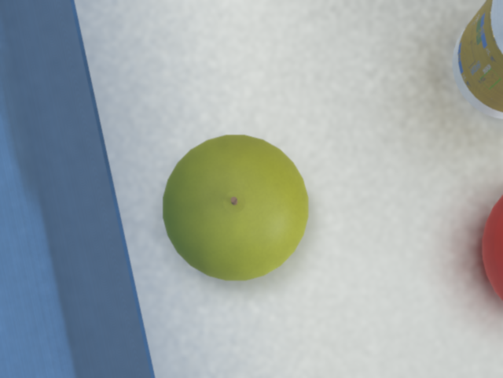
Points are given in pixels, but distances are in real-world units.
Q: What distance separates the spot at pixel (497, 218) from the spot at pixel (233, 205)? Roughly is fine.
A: A straight line from the spot at pixel (497, 218) to the spot at pixel (233, 205) would be 11cm long.
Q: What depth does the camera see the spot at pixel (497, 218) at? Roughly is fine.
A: The z-distance from the camera to the spot at pixel (497, 218) is 47cm.
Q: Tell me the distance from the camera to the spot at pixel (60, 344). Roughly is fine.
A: The spot at pixel (60, 344) sits 50cm from the camera.
